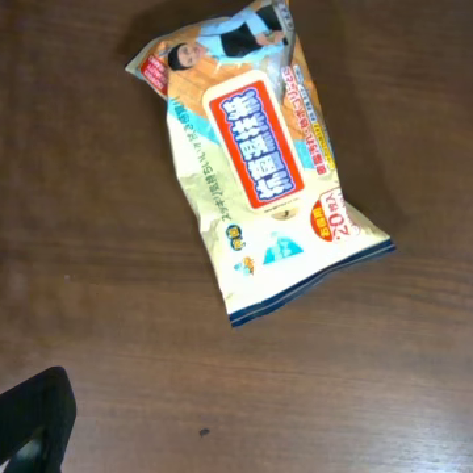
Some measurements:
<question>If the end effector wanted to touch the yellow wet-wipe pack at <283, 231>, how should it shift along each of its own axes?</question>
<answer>0.1 in to the left / 2.5 in down / 8.6 in forward</answer>
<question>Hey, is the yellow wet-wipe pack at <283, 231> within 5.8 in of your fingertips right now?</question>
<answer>no</answer>
